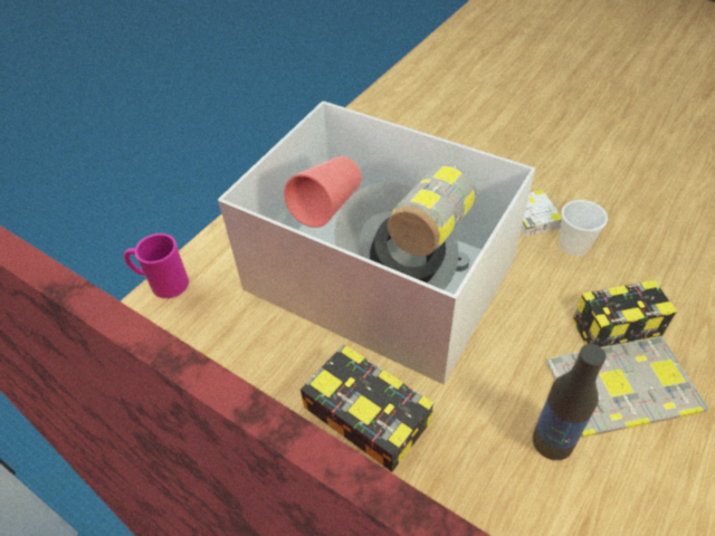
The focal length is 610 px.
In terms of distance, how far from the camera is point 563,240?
112.5 centimetres

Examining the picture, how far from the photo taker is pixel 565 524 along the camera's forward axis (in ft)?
2.692

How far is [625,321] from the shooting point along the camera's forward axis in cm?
94.5

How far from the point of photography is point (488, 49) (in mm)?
1630

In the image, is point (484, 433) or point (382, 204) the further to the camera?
point (382, 204)

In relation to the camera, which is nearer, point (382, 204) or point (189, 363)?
point (189, 363)

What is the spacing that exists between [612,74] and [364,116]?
80.5 cm

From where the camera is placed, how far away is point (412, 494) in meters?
0.260

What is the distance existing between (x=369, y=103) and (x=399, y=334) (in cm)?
74.6

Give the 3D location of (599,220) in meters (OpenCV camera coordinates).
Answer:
(0.440, -0.086, 1.112)

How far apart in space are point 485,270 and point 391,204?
0.694ft

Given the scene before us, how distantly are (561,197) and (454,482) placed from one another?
2.130 feet

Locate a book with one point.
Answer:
[637,386]

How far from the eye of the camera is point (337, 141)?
1154 mm

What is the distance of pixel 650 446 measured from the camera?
88.8 centimetres

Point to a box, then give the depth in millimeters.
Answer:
[368, 407], 882 millimeters

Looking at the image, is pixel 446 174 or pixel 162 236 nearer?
pixel 446 174

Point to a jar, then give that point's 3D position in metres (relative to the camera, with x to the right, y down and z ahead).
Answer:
(431, 210), at (0.106, -0.082, 0.872)

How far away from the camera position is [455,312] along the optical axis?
83.0 centimetres

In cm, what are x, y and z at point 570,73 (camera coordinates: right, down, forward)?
(53.6, -49.1, 154.2)
